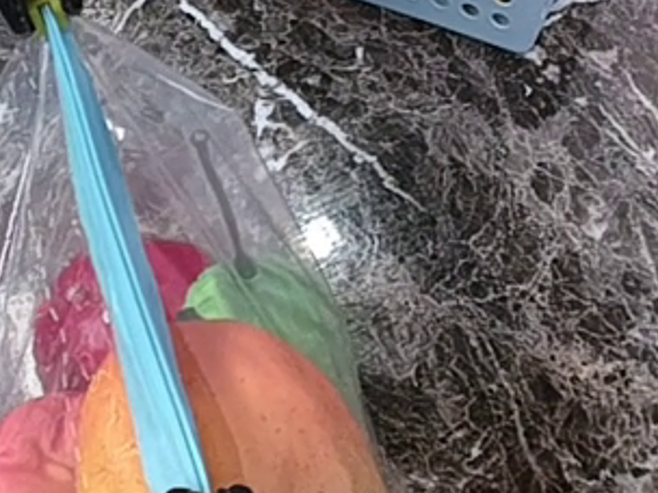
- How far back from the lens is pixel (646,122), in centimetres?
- 31.2 cm
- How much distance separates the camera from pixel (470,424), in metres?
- 0.265 m
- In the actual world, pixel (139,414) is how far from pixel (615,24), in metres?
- 0.315 m
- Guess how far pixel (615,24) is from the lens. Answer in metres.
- 0.337 m
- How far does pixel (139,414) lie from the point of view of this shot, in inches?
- 4.1 in
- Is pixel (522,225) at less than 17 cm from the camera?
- no
